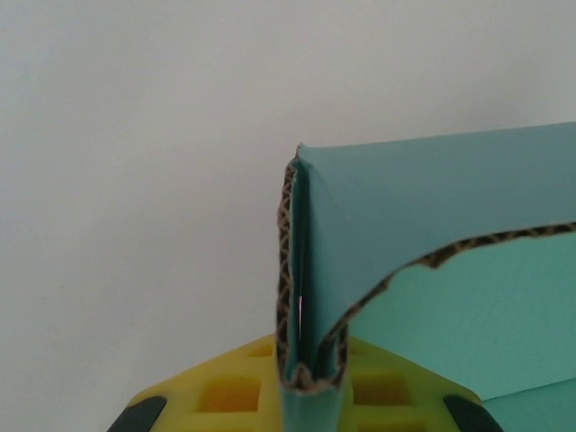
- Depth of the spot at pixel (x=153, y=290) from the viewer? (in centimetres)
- 22 cm.
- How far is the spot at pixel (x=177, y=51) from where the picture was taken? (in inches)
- 9 in.
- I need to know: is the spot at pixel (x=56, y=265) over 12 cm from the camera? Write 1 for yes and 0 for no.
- 1
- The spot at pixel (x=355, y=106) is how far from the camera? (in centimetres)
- 21 cm.
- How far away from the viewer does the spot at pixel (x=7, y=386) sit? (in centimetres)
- 22 cm.
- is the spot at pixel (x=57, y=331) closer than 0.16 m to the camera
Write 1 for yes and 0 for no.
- 0
